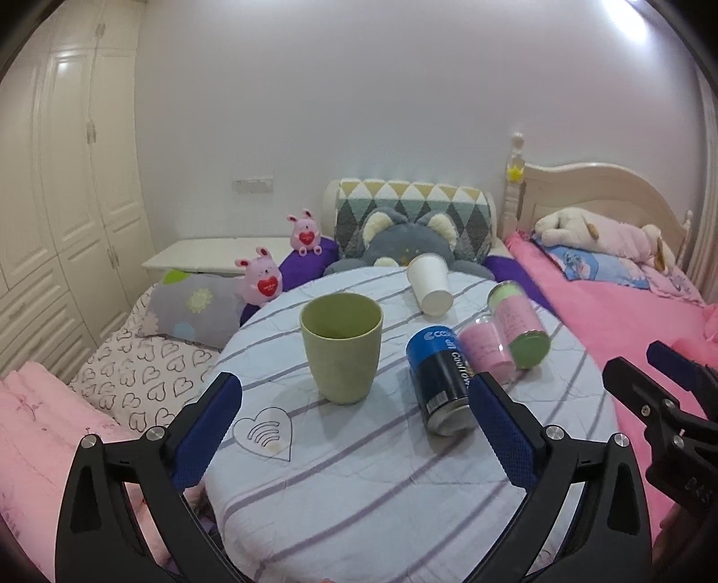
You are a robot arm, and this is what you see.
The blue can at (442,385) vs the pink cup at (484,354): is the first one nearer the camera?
Yes.
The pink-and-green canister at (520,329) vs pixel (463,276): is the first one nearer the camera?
Yes.
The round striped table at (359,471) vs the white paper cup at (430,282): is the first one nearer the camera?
Yes.
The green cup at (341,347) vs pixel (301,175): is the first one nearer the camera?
Yes.
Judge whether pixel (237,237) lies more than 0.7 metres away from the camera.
Yes.
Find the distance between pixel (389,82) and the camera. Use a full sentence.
The distance between the lens and pixel (389,82) is 0.950 metres.
